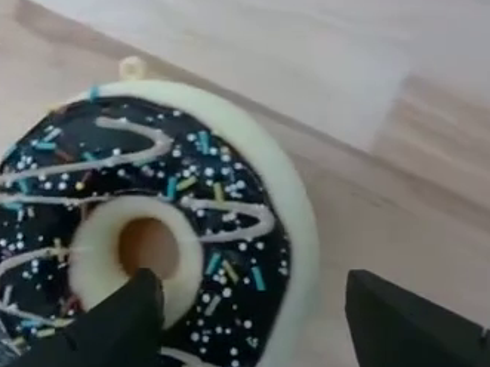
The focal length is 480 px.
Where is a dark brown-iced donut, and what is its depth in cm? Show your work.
Pixel: (231, 256)
Edges: (3, 158), (298, 325)
Apparent span = √((298 − 3)² + (325 − 158)²) = 339 px
Physical span ≈ 7.7 cm
Depth = focal length × physical span ÷ apparent span = 480 × 7.7 ÷ 339 = 10.9 cm
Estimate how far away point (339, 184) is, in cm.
12.6
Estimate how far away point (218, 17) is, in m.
0.133
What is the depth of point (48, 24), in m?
0.144
